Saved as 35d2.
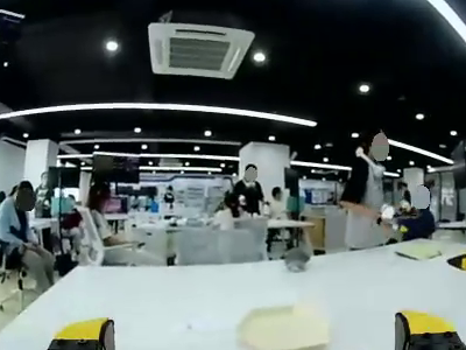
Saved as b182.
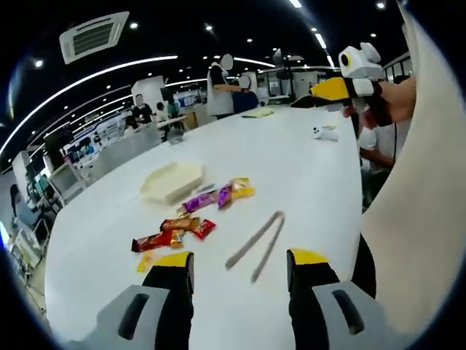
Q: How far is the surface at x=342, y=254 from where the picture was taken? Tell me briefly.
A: Roughly 0.18 m.
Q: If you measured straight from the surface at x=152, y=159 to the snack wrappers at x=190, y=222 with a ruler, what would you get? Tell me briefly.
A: It comes to 0.61 m.
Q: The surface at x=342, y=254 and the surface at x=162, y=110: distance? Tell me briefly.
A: That's roughly 4.25 m.
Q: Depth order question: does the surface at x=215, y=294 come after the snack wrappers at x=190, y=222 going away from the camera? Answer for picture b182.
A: Nope.
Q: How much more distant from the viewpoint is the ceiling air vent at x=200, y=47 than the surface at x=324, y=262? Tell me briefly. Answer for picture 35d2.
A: It's 1.07 m farther away.
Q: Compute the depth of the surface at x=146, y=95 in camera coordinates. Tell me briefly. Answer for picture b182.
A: Close to 3.90 m.
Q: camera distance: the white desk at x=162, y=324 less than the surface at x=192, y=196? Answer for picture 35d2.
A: Yep.
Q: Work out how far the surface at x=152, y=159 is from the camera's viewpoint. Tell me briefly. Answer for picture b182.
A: Roughly 0.74 m from the viewpoint.
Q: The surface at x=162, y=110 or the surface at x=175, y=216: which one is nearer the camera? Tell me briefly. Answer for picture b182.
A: That's the surface at x=175, y=216.
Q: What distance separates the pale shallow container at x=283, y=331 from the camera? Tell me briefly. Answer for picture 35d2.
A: It's about 0.46 m away.
